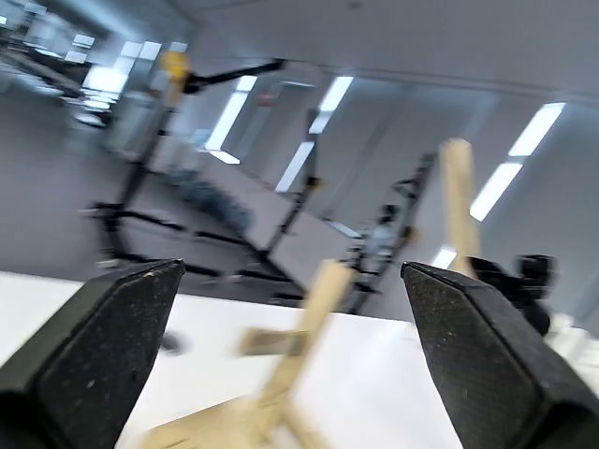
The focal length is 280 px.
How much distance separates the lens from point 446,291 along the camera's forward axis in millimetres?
73

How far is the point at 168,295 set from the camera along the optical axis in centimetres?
9.1

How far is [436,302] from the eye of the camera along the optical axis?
7.8cm

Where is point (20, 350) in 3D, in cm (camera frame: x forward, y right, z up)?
(5.0, -5.0, -1.9)

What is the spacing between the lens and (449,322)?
71 millimetres

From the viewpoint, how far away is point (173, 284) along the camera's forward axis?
0.09 metres

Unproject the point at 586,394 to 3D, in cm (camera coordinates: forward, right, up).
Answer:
(4.4, 4.6, -2.4)

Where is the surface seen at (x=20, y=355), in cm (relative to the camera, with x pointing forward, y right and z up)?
(4.9, -4.9, -1.9)

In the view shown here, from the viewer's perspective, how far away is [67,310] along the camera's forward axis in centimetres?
6.0

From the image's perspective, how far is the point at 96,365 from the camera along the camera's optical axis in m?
0.06

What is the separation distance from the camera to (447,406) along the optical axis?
0.07 metres

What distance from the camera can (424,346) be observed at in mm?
85
